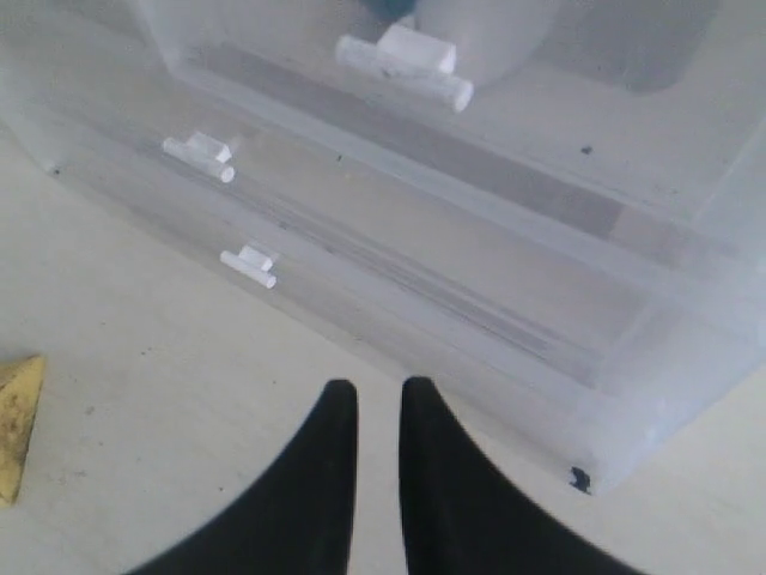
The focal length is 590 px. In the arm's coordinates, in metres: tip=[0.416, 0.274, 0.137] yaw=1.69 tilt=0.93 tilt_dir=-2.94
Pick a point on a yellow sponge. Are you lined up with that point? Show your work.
Yellow sponge: at (22, 376)
Spot straight below the gripper: (408, 528)
Offset right in the image ≈ -0.177 m
Offset up in the image ≈ 0.063 m
Image right, in the arm's axes = (cos(yaw), sin(yaw)) = (cos(1.69), sin(1.69)) = (-0.119, 0.993)
Image up, in the arm's axes = (-sin(yaw), cos(yaw)) = (-0.993, -0.119)
Move = offset right × image right + offset up × image up = -0.177 × (-0.119, 0.993) + 0.063 × (-0.993, -0.119) = (-0.041, -0.183) m
Target = tip + move = (0.416, 0.274) + (-0.041, -0.183) = (0.375, 0.091) m
Distance to move = √((-0.041)² + (-0.183)²) = 0.188 m
Lined up (within 0.02 m)? 0.188 ≥ 0.02, so no
